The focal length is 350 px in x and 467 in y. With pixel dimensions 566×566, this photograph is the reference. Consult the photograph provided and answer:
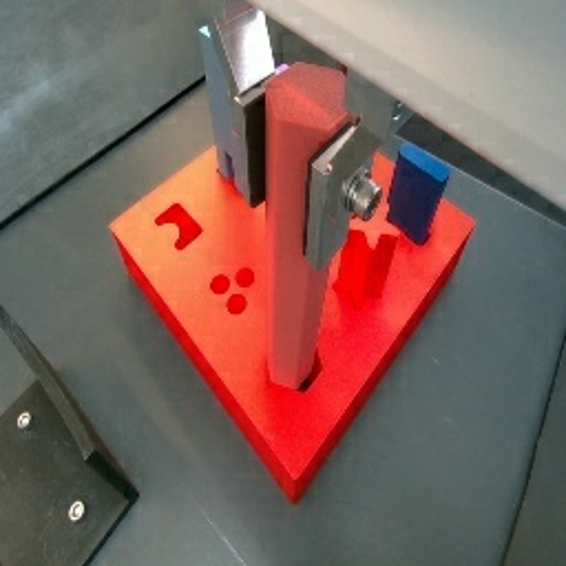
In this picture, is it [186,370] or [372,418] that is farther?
[186,370]

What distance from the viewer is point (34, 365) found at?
0.229 m

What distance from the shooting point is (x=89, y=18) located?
1.409ft

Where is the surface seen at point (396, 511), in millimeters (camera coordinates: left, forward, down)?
(-84, 238, 120)

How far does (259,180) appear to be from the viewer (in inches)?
5.84

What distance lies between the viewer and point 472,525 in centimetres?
23.3

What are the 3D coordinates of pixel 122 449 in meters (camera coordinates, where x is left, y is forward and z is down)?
(0.117, 0.261, 0.096)

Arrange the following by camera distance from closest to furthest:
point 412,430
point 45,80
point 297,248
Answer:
point 297,248 → point 412,430 → point 45,80

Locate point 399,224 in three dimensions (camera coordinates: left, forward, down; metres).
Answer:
(-0.104, 0.292, -0.037)

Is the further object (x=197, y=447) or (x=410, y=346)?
(x=410, y=346)

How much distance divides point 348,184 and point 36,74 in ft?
1.457

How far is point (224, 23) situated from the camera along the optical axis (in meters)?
0.120

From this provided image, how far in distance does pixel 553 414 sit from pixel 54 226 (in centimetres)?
48.1

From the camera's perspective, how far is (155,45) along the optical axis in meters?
0.472

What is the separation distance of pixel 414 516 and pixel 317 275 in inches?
6.36

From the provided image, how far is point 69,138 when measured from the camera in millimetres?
409

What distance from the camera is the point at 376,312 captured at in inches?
10.07

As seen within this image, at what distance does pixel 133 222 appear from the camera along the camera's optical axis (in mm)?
303

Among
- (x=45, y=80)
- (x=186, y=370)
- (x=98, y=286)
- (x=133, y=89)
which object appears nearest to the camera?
(x=186, y=370)

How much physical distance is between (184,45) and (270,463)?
454 mm

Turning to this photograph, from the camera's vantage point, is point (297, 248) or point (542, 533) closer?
point (297, 248)

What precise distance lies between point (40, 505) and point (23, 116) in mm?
323

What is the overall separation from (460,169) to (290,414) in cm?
32.4
